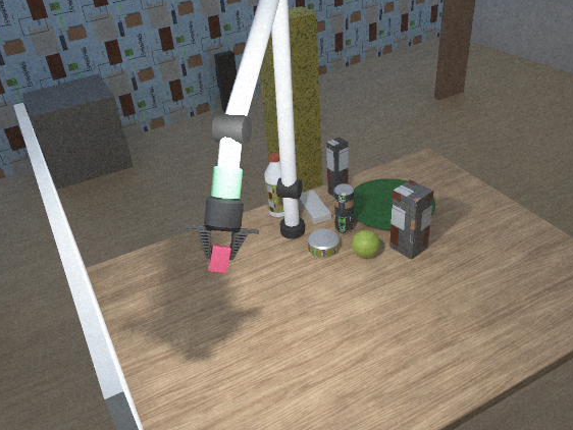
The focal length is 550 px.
The photo places the spot at (62, 354) at a depth of 2.47m.
As the crow flies, the box at (314, 207) to the spot at (62, 354) is 1.52m.
The box at (314, 207) has a depth from the camera of 1.59m.
The z-distance from the camera to the spot at (228, 356) is 1.20m.
Seen from the camera, the spot at (297, 11) lies further off than the spot at (308, 192) by about 1.14m.
A straight line from the spot at (268, 196) to the can at (323, 243) would be 0.24m long.
